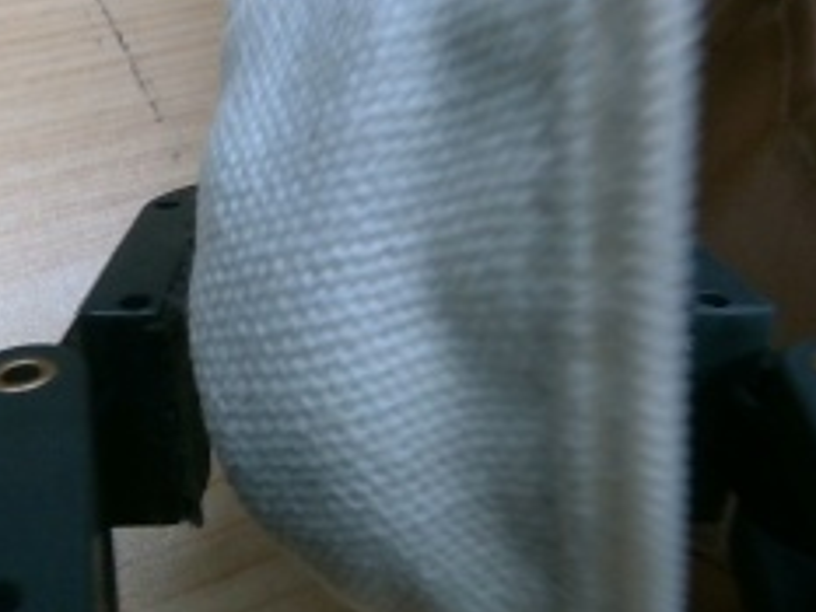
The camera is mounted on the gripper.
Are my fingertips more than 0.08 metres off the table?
no
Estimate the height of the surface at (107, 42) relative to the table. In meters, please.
Its height is 0.00 metres.
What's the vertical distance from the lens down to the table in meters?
The camera is at 0.13 metres.
